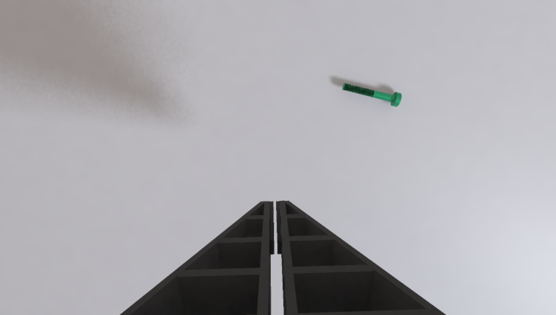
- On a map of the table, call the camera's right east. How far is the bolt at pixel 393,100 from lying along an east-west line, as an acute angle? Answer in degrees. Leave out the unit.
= 13
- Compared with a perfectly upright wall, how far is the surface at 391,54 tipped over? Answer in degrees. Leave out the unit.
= 90
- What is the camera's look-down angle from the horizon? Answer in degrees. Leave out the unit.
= 76
